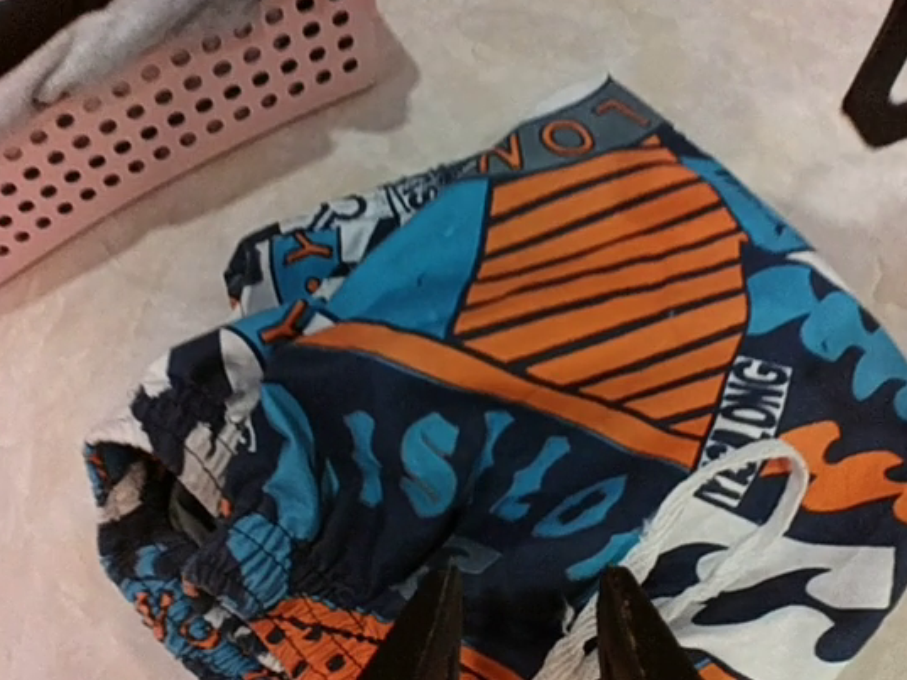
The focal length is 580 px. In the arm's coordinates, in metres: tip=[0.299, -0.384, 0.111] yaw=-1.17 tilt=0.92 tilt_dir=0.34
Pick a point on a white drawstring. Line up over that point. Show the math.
White drawstring: at (568, 675)
Spot straight below the gripper: (515, 588)
Gap right in the picture ≈ 0.012 m
Gap up in the picture ≈ -0.021 m
Picture right, in the arm's axes = (cos(yaw), sin(yaw)) = (cos(-1.17), sin(-1.17)) = (0.390, -0.921)
Picture up, in the arm's axes = (-sin(yaw), cos(yaw)) = (0.921, 0.390)
Move = gap right × picture right + gap up × picture up = 0.012 × (0.390, -0.921) + (-0.021) × (0.921, 0.390) = (-0.015, -0.019) m
Goal = tip + move = (0.299, -0.384) + (-0.015, -0.019) = (0.284, -0.403) m
Distance to move = √((-0.015)² + (-0.019)²) = 0.024 m
Lined up before the move (within 0.02 m)? 0.024 ≥ 0.02, so no
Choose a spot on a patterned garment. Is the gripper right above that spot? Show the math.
Patterned garment: at (482, 356)
Spot straight below the gripper: (515, 588)
Gap right in the picture ≈ -0.010 m
Gap up in the picture ≈ 0.059 m
Picture right, in the arm's axes = (cos(yaw), sin(yaw)) = (cos(-1.17), sin(-1.17)) = (0.390, -0.921)
Picture up, in the arm's axes = (-sin(yaw), cos(yaw)) = (0.921, 0.390)
Move = gap right × picture right + gap up × picture up = -0.010 × (0.390, -0.921) + 0.059 × (0.921, 0.390) = (0.050, 0.032) m
Goal = tip + move = (0.299, -0.384) + (0.050, 0.032) = (0.349, -0.352) m
Distance to move = √(0.050² + 0.032²) = 0.059 m
Lined up (within 0.02 m)? 0.059 ≥ 0.02, so no
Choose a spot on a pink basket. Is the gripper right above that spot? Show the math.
Pink basket: at (196, 98)
Spot straight below the gripper: (515, 588)
Gap right in the picture ≈ -0.148 m
Gap up in the picture ≈ 0.187 m
Picture right, in the arm's axes = (cos(yaw), sin(yaw)) = (cos(-1.17), sin(-1.17)) = (0.390, -0.921)
Picture up, in the arm's axes = (-sin(yaw), cos(yaw)) = (0.921, 0.390)
Move = gap right × picture right + gap up × picture up = -0.148 × (0.390, -0.921) + 0.187 × (0.921, 0.390) = (0.115, 0.209) m
Goal = tip + move = (0.299, -0.384) + (0.115, 0.209) = (0.414, -0.175) m
Distance to move = √(0.115² + 0.209²) = 0.239 m
Lined up (within 0.02 m)? 0.239 ≥ 0.02, so no
